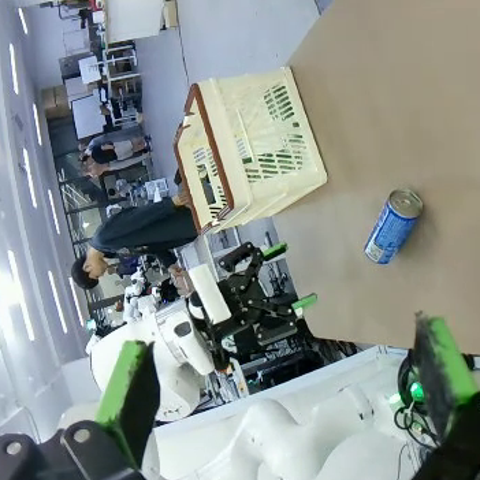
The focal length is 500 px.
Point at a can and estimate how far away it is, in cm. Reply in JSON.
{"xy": [394, 224], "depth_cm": 70.3}
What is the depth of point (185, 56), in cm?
504.0
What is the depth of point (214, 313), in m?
0.607
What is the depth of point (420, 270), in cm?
75.2
